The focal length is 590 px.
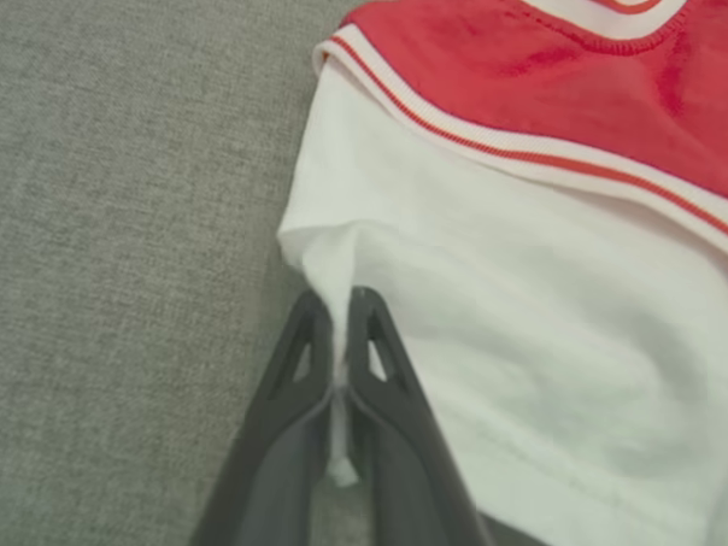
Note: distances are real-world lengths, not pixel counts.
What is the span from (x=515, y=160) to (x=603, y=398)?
0.207 ft

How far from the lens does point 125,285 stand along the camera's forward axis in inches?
4.77

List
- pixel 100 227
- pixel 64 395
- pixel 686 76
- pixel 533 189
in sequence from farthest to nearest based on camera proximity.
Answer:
pixel 686 76 → pixel 533 189 → pixel 100 227 → pixel 64 395

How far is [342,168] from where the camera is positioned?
150 mm

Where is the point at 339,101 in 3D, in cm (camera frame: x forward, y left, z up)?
(15.9, 0.7, 4.6)

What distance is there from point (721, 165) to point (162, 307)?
14.4cm

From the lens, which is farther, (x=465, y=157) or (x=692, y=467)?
(x=465, y=157)

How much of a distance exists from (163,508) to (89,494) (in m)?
0.01

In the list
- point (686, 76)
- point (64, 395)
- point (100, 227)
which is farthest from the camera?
point (686, 76)

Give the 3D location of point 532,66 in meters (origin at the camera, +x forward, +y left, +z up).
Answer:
(0.189, -0.052, 0.064)

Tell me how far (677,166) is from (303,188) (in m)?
0.10

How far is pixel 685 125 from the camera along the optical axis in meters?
0.18

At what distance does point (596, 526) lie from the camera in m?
0.12

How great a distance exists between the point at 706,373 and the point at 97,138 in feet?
0.49

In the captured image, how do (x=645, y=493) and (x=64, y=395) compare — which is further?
(x=645, y=493)

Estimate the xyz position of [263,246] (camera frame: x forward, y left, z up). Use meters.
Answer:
(0.137, 0.023, 0.006)

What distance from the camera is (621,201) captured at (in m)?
0.15

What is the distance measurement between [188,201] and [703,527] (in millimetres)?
132

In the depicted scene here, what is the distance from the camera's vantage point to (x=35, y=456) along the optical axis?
0.327 ft

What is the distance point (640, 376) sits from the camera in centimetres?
13.3

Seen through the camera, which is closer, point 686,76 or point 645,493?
point 645,493

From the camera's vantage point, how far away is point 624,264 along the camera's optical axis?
14.1 cm

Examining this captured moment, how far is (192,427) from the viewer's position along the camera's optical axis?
0.11m
